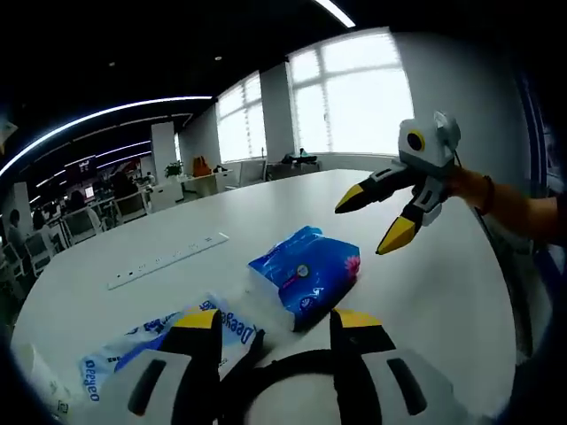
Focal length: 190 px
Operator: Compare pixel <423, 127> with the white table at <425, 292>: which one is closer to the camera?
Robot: pixel <423, 127>
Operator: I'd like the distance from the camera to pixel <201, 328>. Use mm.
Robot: about 80 mm
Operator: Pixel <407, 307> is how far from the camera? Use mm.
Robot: about 173 mm
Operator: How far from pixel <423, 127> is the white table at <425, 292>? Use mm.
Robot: about 211 mm
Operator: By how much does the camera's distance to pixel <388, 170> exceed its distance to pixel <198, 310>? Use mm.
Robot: about 41 mm
